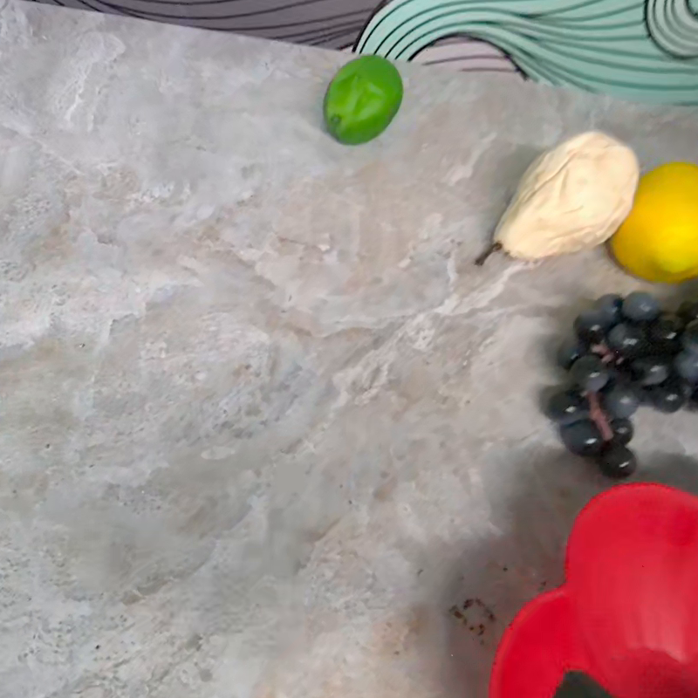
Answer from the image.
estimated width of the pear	6.5cm
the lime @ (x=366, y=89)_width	5.0cm
